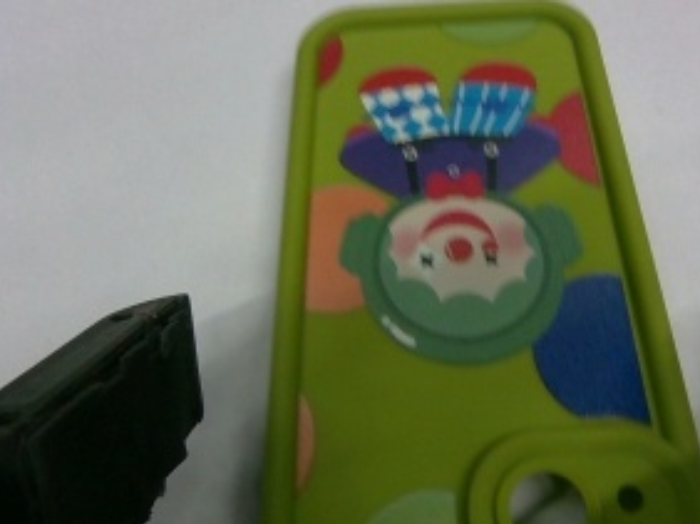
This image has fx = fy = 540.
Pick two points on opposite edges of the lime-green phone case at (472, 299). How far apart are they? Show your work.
True size: about 7.6 cm
Edges: (279, 299), (661, 299)
Size in the image = 661 - 279 = 382 px
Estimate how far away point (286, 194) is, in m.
0.12
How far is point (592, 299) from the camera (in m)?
0.11
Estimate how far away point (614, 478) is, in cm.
9.1
